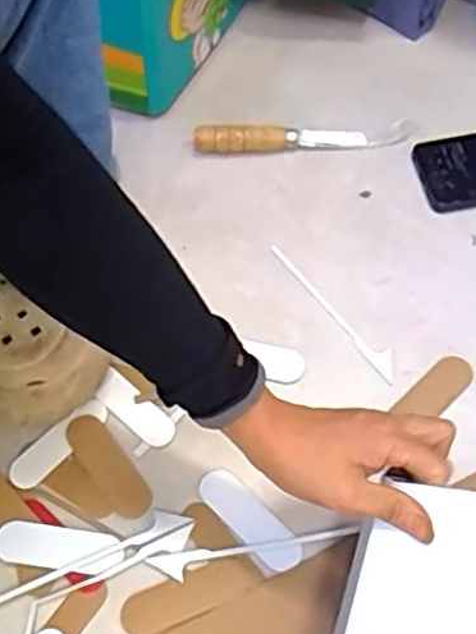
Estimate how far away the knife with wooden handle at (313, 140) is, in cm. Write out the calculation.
Edge pixels: (192, 140), (407, 137)
Physical size ≈ 20.2 cm
Apparent size = √((407 - 192)² + (140 - 137)²) = 215 px
Focal length ≈ 750 px
Depth = focal length · physical size / apparent size = 750 · 20.2 / 215 = 70.5 cm
